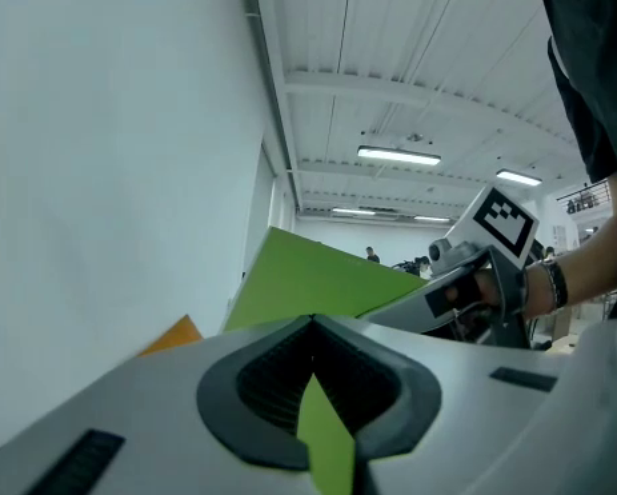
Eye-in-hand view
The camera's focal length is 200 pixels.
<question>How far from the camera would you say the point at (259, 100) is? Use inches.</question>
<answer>58.4 inches</answer>
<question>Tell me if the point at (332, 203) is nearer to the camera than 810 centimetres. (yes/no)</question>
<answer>Yes</answer>
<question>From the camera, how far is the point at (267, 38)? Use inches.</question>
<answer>39.0 inches</answer>
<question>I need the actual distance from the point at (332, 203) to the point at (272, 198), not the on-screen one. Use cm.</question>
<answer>148.8 centimetres</answer>
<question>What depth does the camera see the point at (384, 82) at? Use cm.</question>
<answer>145.9 centimetres</answer>
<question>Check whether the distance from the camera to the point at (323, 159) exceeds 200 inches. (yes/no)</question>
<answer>No</answer>
